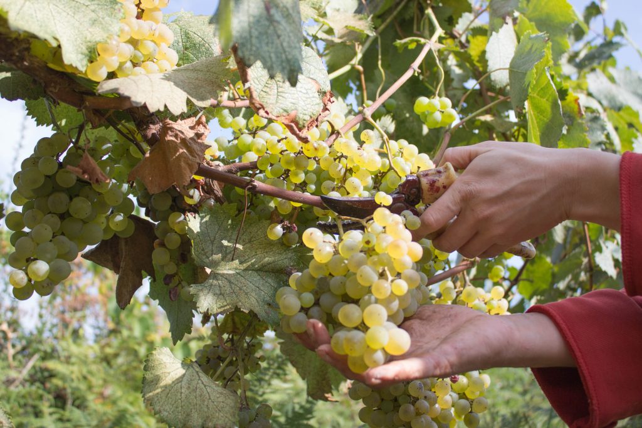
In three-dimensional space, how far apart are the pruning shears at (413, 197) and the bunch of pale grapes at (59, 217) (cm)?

31.3 centimetres

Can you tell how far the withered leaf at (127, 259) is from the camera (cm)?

76.1 centimetres

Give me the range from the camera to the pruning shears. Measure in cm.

72.3 centimetres

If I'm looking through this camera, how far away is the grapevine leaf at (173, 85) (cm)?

64.5 centimetres

